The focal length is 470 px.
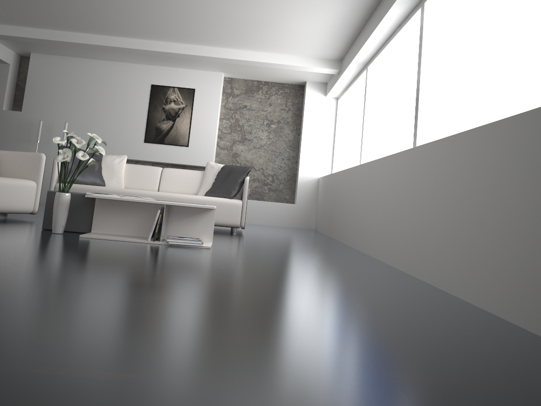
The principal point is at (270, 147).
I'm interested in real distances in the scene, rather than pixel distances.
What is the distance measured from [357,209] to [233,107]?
397 cm

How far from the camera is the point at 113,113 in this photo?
7.82 metres

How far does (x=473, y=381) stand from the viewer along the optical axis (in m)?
1.16

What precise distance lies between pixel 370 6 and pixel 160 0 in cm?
230

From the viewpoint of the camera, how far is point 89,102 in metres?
7.83

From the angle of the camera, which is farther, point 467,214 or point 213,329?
point 467,214

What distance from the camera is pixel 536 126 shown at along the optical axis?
73.3 inches

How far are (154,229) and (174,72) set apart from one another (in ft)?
16.0

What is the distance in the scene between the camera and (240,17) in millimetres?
5476

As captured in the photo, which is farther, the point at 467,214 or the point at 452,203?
the point at 452,203

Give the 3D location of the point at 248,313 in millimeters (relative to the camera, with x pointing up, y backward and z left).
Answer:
(-584, -1633, 79)

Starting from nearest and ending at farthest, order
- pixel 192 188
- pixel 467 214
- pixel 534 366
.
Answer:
pixel 534 366
pixel 467 214
pixel 192 188

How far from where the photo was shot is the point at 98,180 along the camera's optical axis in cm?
557

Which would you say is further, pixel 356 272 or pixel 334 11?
pixel 334 11

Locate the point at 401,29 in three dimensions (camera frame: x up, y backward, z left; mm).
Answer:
(1165, -4602, -1299)

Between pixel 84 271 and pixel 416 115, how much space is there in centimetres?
287

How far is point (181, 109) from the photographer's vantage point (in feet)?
25.8

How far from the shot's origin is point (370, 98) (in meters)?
5.88

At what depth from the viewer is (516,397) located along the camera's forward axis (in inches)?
42.7

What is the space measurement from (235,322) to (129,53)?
6543 millimetres

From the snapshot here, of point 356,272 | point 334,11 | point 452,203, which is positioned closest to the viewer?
point 452,203

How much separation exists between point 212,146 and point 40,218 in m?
3.39

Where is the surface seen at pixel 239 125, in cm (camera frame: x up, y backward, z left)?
(39, -817, 54)
